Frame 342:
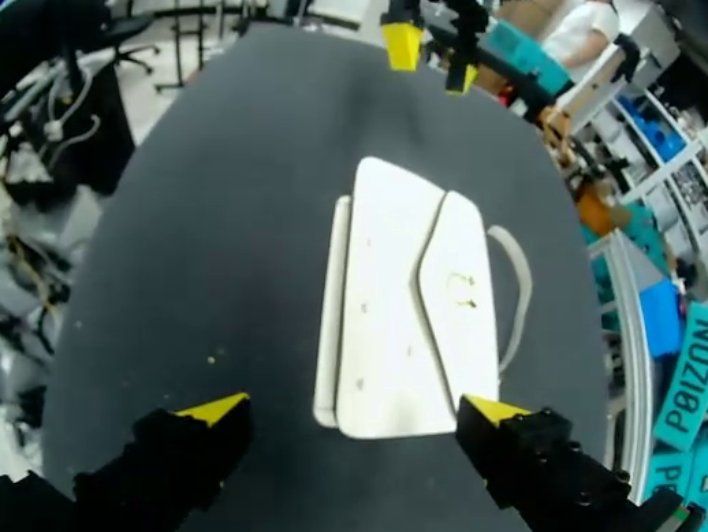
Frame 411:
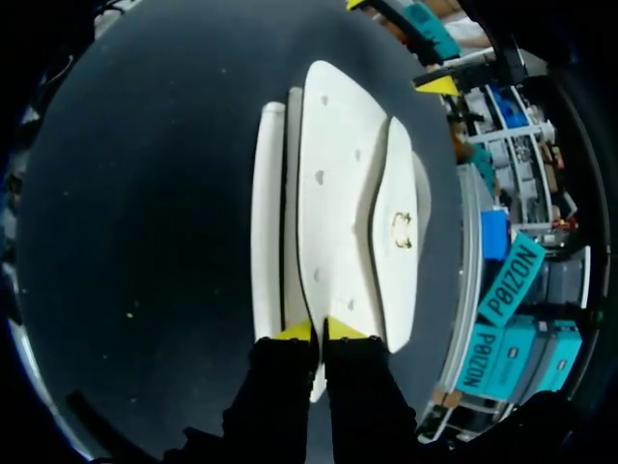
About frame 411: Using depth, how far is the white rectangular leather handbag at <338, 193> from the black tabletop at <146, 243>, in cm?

Close to 11.9 centimetres.

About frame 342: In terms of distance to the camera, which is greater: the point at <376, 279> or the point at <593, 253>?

I think the point at <593, 253>.

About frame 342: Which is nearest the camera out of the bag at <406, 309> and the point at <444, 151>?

It's the bag at <406, 309>.

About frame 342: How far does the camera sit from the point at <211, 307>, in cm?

About 19.8 centimetres from the camera.

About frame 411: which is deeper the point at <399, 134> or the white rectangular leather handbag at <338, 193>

The more distant is the point at <399, 134>.

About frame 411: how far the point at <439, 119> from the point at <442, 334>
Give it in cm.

Around 49.7 centimetres.

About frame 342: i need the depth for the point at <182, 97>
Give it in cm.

Depth: 28.2 centimetres.

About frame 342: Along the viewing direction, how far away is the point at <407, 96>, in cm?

About 41.3 centimetres from the camera.

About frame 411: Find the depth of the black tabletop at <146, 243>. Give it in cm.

Close to 9.2 centimetres.

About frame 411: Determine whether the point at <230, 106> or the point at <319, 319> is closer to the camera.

That would be the point at <319, 319>.

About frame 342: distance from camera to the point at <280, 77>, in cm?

Roughly 34.6 centimetres from the viewpoint.

